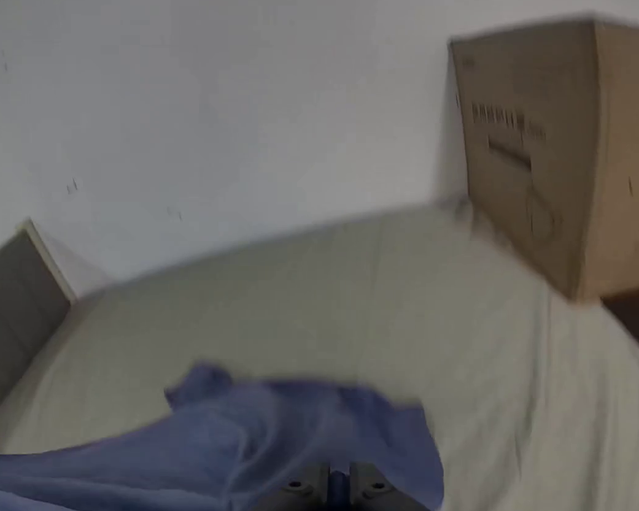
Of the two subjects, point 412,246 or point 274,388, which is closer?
point 274,388

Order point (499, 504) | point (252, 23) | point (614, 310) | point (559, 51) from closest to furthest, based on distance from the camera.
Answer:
point (499, 504), point (559, 51), point (614, 310), point (252, 23)

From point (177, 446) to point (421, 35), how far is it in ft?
3.607

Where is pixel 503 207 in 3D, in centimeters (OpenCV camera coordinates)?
(45.0, -13.3, 79.2)

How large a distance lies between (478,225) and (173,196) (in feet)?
2.970

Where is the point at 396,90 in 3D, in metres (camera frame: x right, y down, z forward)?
(0.211, -0.478, 0.925)

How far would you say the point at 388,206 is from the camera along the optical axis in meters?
1.085

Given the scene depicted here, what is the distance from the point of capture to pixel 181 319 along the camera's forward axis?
790 millimetres

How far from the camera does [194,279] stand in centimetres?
97.7

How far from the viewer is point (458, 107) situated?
0.941m

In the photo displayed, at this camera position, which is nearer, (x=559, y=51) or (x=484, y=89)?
(x=559, y=51)

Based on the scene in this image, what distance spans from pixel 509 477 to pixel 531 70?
25.56 inches

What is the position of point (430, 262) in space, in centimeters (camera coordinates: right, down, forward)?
(24.3, 1.2, 74.4)

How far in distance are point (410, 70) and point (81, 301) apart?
4.485ft

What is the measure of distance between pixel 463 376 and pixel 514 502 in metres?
0.202

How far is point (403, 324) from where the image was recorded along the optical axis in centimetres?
58.3

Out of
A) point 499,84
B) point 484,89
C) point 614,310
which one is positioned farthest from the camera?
point 484,89

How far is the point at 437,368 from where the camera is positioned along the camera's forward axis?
0.477m

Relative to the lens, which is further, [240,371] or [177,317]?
[177,317]

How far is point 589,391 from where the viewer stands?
35.8cm

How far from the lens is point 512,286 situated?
605mm

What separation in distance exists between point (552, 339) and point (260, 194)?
0.872 metres

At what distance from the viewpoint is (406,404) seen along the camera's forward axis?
43.2 centimetres
